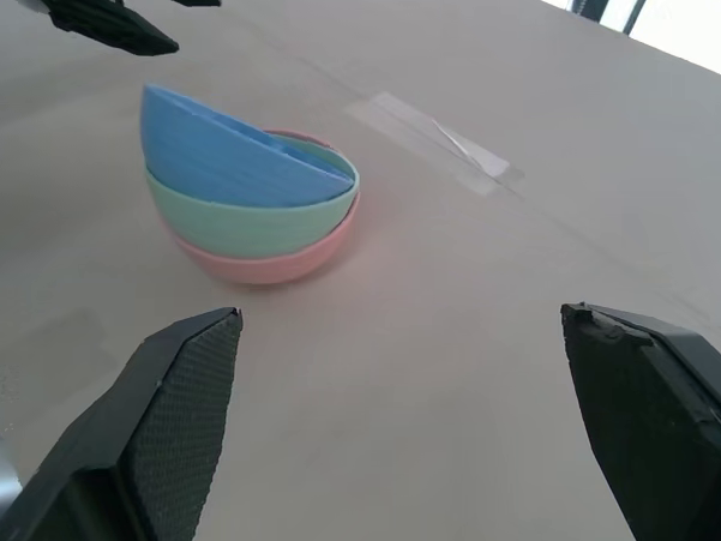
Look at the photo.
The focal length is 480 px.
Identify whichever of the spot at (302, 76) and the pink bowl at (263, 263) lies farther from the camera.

The spot at (302, 76)

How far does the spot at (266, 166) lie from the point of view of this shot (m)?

0.255 m

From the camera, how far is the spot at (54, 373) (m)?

0.285 m

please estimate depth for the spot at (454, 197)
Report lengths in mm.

402 mm

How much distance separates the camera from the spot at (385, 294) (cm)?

33.4 cm

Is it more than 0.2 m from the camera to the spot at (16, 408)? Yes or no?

Yes

